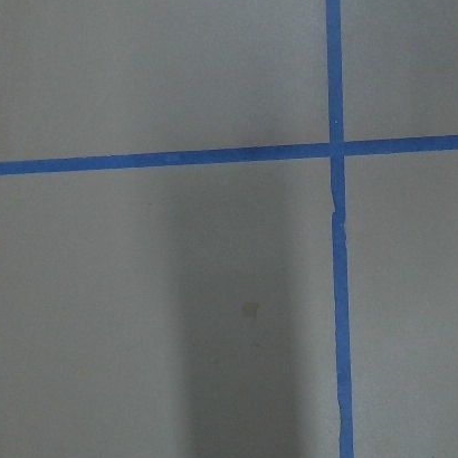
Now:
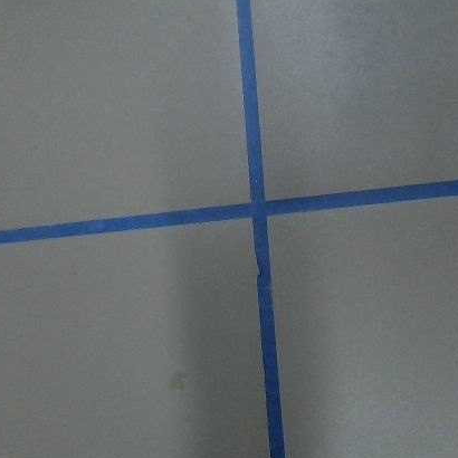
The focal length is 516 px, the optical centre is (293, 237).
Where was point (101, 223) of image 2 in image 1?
[177, 155]
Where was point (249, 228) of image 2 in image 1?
[327, 166]
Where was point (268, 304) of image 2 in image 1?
[342, 240]
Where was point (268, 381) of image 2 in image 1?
[339, 311]
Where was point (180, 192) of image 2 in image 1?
[258, 128]
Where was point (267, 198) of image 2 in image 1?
[345, 139]
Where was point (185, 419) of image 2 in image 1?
[257, 344]
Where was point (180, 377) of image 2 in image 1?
[253, 305]
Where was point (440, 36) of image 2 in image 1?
out of view
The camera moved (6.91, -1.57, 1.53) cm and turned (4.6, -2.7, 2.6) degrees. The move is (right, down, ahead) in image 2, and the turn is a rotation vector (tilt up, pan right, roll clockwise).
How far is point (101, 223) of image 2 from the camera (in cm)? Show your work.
Match in image 1: (177, 155)
Lens distortion: small
With the camera's turn undone = (177, 155) rotated by (-4.6, 2.7, -2.6) degrees = (201, 202)
Parallax in x = 201 - 101 = 100 px
Pixels from centre = 201 - 293 = -92 px
Depth = (focal length × move right - pixels from centre × move ahead) / parallax = (516 × 6.91 - (-92) × 1.53) / 100 = (3565.56 - (-140.76)) / 100 = 3706.32 / 100 = 37.1 cm
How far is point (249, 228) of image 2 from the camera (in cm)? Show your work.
Match in image 1: (327, 166)
Lens distortion: small
With the camera's turn undone = (327, 166) rotated by (-4.6, 2.7, -2.6) degrees = (349, 206)
Parallax in x = 349 - 249 = 100 px
Pixels from centre = 349 - 293 = 56 px
Depth = (focal length × move right - pixels from centre × move ahead) / parallax = (516 × 6.91 - 56 × 1.53) / 100 = (3565.56 - 85.68) / 100 = 3479.88 / 100 = 34.8 cm
